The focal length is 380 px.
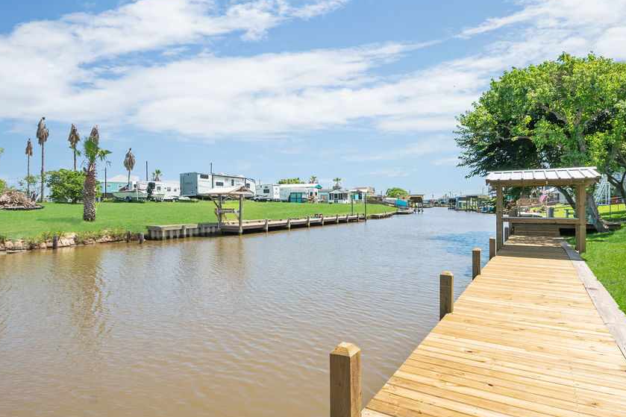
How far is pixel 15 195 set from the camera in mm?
30496

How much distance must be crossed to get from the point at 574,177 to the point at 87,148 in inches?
1215

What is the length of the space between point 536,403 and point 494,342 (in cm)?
172

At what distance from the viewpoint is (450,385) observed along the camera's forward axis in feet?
14.1

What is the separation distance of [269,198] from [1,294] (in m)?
63.9

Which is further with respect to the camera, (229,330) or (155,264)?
(155,264)

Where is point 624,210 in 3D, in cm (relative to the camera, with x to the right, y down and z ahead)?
(2842, 23, 3536)

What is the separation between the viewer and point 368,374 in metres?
6.44

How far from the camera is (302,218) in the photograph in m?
42.2

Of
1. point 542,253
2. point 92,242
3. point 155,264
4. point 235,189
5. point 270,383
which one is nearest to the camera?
point 270,383

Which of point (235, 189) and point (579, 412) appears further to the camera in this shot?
point (235, 189)

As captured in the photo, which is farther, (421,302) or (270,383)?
(421,302)

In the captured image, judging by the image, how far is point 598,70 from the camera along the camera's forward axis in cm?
2028

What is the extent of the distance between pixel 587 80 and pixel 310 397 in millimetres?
21700

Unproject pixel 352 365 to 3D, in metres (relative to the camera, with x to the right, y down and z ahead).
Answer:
(0.34, 1.38, 3.35)

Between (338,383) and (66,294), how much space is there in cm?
1179

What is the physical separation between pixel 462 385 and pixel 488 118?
2256 centimetres

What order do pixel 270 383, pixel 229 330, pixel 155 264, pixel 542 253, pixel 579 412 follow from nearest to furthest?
pixel 579 412 < pixel 270 383 < pixel 229 330 < pixel 542 253 < pixel 155 264

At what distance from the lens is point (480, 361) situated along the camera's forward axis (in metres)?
4.94

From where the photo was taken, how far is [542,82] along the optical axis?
851 inches

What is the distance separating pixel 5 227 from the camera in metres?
22.5

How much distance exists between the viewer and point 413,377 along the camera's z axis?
450 centimetres

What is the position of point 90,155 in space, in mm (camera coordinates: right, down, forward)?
(-16908, -4008, 29148)
